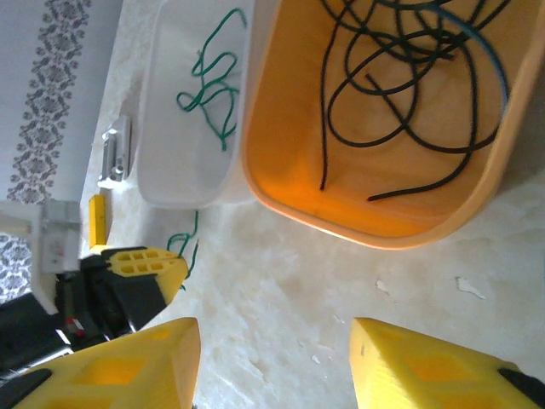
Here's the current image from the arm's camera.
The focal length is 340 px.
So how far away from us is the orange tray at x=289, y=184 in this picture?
about 25.4 cm
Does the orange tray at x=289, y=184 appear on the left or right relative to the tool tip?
right
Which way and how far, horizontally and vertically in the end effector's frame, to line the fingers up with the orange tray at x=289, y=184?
1.3 cm right, then 2.2 cm down
